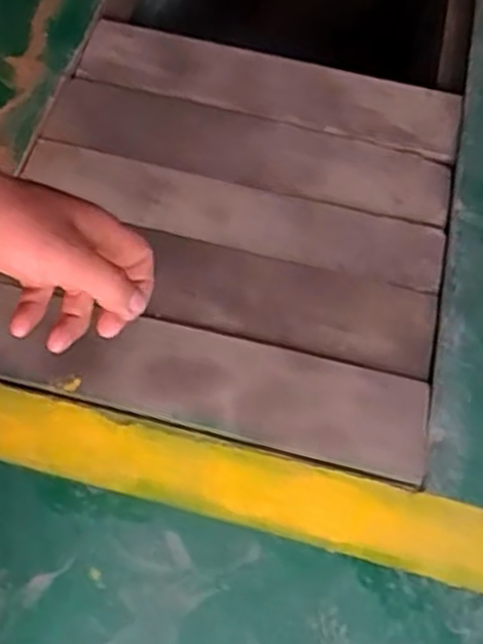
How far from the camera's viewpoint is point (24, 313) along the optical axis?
46.0 centimetres

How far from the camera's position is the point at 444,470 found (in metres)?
1.383

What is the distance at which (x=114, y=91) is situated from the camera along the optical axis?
1.716 m

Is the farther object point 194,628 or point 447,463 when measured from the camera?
point 447,463

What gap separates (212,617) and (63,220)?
97.8cm

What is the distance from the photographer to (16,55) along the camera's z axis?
1671 mm

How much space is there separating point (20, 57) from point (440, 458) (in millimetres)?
1173

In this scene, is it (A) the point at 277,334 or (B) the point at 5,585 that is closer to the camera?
(B) the point at 5,585

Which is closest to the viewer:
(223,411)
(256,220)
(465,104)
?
(223,411)

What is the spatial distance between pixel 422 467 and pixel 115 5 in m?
1.216

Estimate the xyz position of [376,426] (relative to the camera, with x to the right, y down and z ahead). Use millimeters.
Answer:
(227, 175, 1397)

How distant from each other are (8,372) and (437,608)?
78.2cm

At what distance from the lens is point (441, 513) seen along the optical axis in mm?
1351

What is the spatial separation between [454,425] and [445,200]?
0.465 m

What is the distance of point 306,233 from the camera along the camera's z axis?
156.5cm

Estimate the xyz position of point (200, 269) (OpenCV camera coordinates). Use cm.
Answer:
(-7.7, -10.0, 151.4)

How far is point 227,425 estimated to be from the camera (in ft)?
4.527

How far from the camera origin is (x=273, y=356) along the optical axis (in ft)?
4.683

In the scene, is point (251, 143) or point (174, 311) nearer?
point (174, 311)

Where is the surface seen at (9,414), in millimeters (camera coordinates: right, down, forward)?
(-392, 156, 1345)

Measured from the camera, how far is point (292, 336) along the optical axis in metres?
1.490

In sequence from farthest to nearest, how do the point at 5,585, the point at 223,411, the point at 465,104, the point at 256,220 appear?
the point at 465,104 > the point at 256,220 > the point at 223,411 > the point at 5,585

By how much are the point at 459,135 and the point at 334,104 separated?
26.5 centimetres
